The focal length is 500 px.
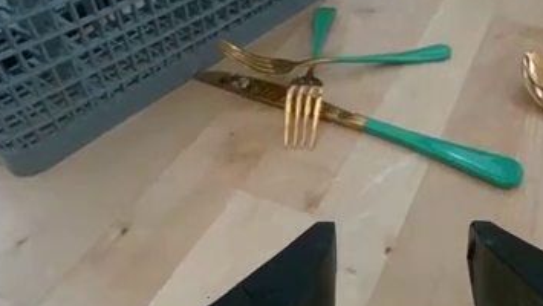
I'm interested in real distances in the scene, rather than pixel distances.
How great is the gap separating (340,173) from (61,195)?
155 mm

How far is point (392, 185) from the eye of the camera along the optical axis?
27.3 centimetres

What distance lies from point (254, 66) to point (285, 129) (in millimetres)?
59

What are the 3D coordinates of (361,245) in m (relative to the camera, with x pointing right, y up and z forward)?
(0.046, -0.047, 0.247)

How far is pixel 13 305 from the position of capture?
0.249 meters

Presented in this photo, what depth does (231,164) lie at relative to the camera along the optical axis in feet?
0.983

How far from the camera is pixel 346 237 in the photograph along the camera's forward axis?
25.1 centimetres

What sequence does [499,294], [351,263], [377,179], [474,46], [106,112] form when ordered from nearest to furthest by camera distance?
[499,294]
[351,263]
[377,179]
[106,112]
[474,46]

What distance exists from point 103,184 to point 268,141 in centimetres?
9.6

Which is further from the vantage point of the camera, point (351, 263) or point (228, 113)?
point (228, 113)

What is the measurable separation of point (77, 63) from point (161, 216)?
0.102 meters

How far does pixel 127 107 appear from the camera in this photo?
34.0 centimetres

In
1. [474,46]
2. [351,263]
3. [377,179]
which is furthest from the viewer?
[474,46]

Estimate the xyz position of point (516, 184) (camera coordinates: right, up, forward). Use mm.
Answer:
(136, -17, 257)

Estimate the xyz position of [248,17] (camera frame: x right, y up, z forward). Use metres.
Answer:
(-0.016, 0.103, 0.388)

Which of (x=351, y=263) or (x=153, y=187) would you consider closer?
(x=351, y=263)

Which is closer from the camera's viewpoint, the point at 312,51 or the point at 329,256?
the point at 329,256

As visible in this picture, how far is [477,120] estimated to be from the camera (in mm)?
303

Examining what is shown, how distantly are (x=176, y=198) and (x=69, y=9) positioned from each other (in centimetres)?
11.6

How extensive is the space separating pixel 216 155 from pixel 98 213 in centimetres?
7.0

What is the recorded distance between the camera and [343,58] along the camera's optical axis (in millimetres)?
359

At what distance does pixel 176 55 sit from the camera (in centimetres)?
35.9

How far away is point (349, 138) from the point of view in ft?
1.000
